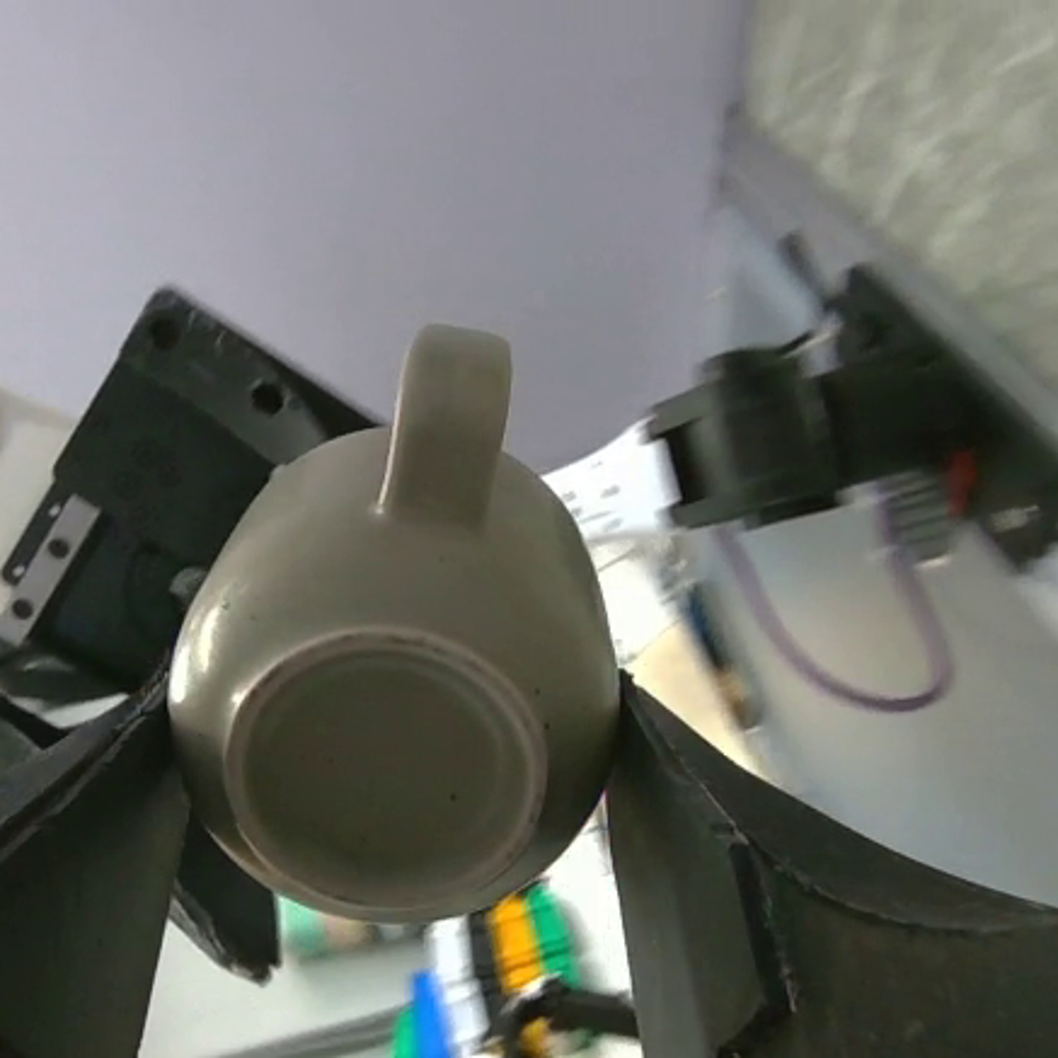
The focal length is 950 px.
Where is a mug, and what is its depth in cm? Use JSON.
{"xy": [395, 696], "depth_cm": 11.2}
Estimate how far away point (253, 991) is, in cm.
244.1
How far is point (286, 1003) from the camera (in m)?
2.402
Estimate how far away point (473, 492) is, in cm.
11.5
